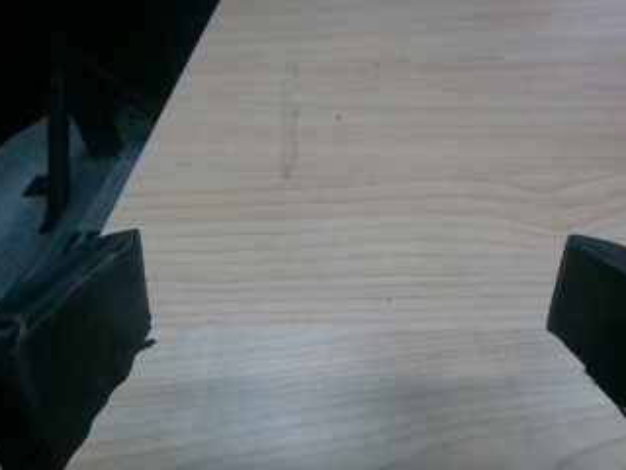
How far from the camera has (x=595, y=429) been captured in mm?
118

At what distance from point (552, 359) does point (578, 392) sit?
1.2 centimetres

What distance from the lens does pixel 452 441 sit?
0.116 meters

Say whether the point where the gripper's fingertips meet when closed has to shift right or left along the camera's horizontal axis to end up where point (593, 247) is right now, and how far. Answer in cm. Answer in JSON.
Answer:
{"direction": "right", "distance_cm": 4.5}

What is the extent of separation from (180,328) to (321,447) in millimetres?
62

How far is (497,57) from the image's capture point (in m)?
0.314

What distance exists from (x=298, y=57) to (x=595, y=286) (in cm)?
29.2

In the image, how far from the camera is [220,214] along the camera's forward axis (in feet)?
0.625

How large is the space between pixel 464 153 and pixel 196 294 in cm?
15.1

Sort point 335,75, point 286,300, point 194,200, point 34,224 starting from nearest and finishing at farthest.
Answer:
1. point 286,300
2. point 194,200
3. point 335,75
4. point 34,224

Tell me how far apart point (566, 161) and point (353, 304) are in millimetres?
142

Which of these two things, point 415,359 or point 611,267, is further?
point 415,359

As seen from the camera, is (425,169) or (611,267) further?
(425,169)

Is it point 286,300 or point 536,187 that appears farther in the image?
point 536,187

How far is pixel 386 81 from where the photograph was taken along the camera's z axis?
28.8 cm

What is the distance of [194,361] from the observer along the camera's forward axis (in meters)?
0.137

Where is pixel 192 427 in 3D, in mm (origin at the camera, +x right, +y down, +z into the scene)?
(-34, 55, 121)

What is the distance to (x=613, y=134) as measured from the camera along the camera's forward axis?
0.757 ft

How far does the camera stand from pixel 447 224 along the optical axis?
181 mm

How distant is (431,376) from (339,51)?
10.78 inches

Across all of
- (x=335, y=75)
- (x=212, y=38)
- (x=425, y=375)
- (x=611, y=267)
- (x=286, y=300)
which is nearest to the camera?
(x=611, y=267)

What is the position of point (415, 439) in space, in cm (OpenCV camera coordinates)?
(2.8, 5.7, 11.7)

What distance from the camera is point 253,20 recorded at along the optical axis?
0.394 m

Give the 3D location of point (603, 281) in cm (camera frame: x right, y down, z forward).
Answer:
(5.3, 0.8, 7.8)

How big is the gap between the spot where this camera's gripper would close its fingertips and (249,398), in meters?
0.052

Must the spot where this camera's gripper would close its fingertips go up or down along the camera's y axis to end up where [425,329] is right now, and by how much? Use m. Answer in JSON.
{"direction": "down", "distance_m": 0.024}

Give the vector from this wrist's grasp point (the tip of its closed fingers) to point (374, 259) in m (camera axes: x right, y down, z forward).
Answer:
(0.016, 0.002, 0.053)
